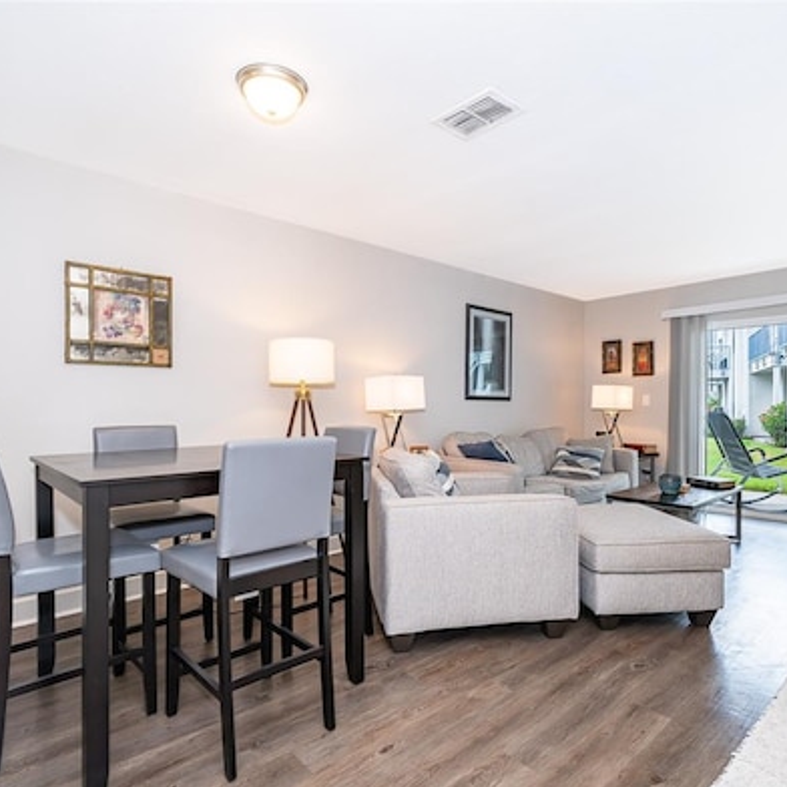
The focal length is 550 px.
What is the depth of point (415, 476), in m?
2.77
